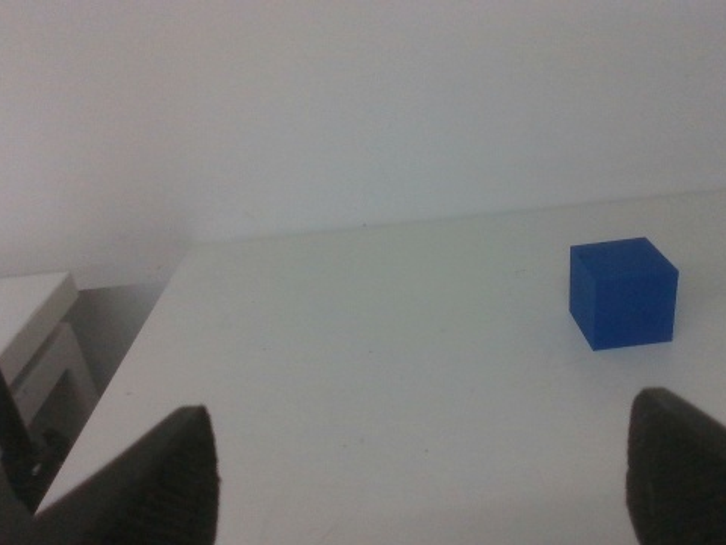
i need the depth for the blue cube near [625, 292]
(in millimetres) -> 412mm
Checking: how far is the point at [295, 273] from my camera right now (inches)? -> 23.4in
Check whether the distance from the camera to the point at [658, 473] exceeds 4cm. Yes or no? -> yes
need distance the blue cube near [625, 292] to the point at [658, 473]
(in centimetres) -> 33.0cm
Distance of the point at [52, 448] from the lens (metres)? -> 0.473m
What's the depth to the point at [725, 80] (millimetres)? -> 577mm
